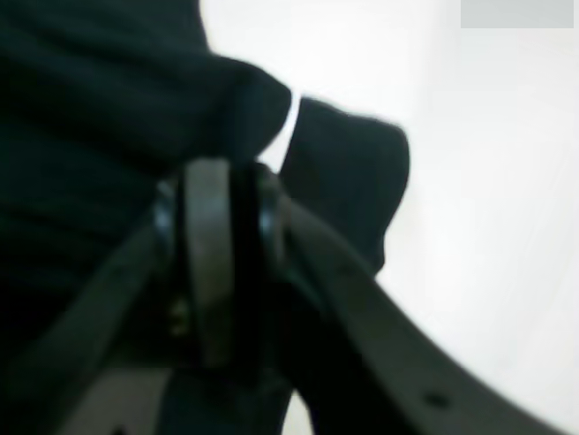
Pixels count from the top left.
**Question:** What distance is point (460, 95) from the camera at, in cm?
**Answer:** 19.8cm.

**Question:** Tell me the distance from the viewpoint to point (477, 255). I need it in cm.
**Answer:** 19.6cm.

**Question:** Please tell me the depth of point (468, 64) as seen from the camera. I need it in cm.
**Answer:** 20.0cm.

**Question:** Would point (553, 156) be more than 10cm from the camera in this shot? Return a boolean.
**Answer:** True

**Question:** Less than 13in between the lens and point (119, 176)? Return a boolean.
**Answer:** True

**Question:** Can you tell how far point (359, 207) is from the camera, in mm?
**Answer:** 162mm.

